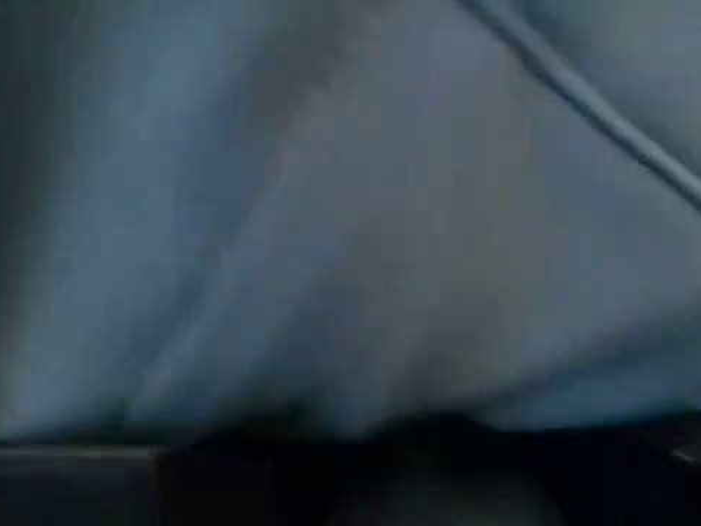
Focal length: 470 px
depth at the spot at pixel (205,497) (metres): 0.04
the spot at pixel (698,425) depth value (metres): 0.06
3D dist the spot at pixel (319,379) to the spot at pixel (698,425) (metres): 0.05
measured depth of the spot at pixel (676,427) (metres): 0.06
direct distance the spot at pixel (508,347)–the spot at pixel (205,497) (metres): 0.05
